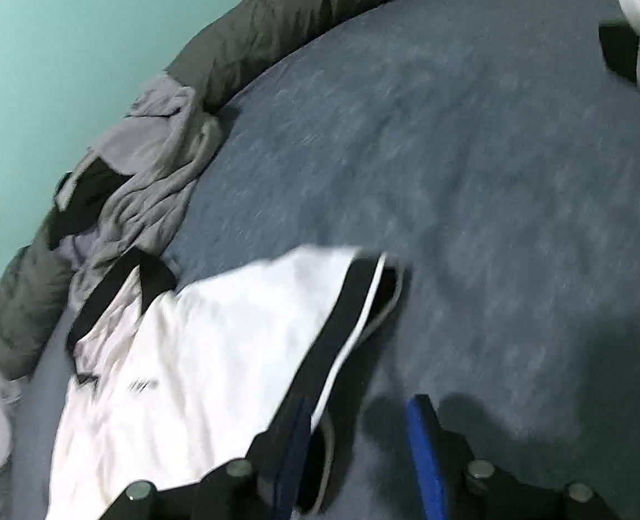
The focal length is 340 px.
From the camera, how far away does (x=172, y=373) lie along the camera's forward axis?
0.775 ft

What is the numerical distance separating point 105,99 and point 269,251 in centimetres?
101.7

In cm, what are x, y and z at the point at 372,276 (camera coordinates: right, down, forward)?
(2.5, 0.8, 15.9)

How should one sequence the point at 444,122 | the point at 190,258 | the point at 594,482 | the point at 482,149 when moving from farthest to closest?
the point at 190,258
the point at 444,122
the point at 482,149
the point at 594,482

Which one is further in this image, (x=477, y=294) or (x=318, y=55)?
(x=318, y=55)

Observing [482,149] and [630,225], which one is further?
[482,149]

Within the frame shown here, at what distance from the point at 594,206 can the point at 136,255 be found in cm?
45.1

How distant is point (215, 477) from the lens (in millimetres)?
68

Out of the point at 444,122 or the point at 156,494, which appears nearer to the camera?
the point at 156,494

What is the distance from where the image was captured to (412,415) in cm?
10.1

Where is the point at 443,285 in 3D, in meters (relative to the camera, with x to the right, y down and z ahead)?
(0.062, 0.012, 0.164)

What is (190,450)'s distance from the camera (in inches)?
7.41

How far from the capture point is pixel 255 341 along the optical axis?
198mm

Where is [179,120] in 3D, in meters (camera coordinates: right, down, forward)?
(-0.252, -0.255, 0.538)

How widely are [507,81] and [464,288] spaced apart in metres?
0.20

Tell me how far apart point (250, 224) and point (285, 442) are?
0.25 m

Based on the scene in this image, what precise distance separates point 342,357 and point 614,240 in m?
0.14

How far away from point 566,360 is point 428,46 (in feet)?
1.24

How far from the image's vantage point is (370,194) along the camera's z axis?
9.33 inches

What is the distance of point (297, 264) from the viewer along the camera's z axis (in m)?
0.20

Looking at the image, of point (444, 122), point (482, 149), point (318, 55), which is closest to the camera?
point (482, 149)

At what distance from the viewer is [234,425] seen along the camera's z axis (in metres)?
0.17

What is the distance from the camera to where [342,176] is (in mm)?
269
